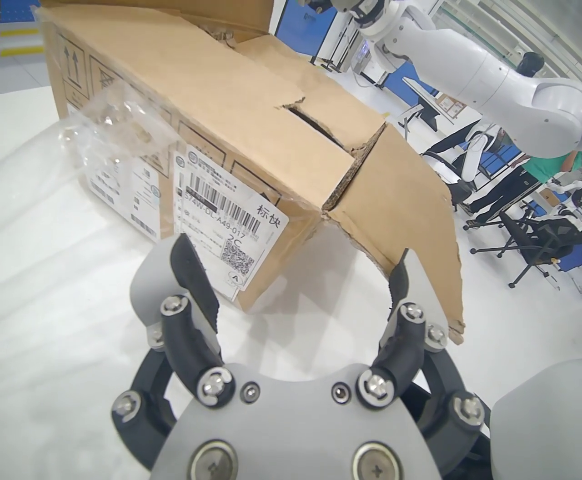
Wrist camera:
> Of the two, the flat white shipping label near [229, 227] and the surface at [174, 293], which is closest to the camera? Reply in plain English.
It looks like the surface at [174, 293] is nearer.
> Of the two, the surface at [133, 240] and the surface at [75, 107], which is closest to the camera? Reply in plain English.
It looks like the surface at [75, 107] is nearer.
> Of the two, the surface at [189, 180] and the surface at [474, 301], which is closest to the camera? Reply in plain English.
It looks like the surface at [189, 180] is nearer.
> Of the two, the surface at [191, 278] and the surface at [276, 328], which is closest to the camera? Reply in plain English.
It looks like the surface at [191, 278] is nearer.
